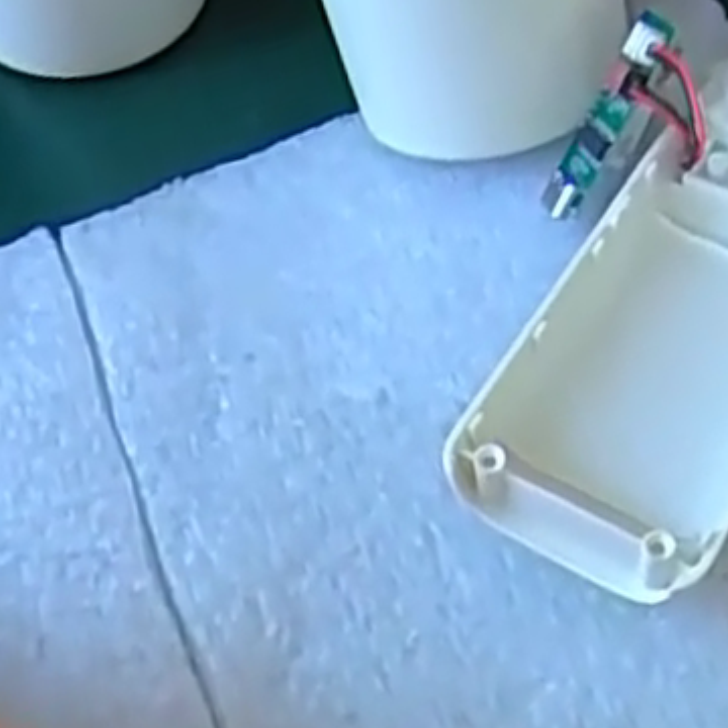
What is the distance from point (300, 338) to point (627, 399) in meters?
0.059

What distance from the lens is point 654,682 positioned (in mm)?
211

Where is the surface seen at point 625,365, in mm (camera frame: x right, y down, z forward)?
(44, 0, 231)

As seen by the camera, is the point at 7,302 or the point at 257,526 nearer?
the point at 257,526

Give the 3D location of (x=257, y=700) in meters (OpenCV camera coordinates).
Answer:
(-0.016, 0.051, 0.216)

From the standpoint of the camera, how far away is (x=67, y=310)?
0.256m

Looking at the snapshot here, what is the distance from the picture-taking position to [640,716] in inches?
8.25

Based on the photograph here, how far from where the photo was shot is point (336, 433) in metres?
0.239

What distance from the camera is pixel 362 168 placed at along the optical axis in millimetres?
267

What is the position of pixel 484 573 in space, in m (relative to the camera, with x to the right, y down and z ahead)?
(0.019, 0.033, 0.224)

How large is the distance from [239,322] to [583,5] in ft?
0.275

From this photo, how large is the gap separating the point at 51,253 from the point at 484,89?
0.088 m

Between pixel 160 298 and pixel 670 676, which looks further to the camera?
pixel 160 298

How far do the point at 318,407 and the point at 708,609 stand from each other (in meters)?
0.073

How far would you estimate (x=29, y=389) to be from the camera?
0.246 m

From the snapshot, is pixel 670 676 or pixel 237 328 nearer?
pixel 670 676

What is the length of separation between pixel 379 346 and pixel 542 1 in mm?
68

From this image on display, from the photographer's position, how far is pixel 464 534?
0.747ft

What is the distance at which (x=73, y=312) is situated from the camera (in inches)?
10.04

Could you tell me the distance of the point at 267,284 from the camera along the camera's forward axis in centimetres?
25.4

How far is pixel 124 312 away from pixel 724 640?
4.65 inches
